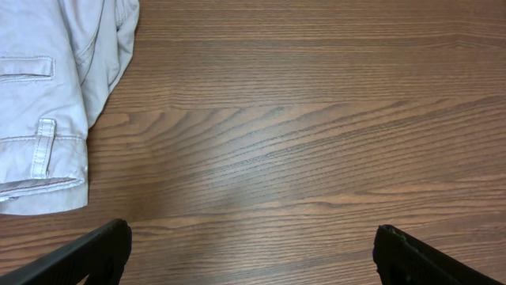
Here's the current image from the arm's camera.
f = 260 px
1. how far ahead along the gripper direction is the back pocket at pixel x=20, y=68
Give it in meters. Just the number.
0.165
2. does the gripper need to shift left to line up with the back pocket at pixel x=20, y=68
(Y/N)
Y
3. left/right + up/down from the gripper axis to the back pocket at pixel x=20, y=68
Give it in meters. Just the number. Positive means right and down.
(-0.211, -0.032)
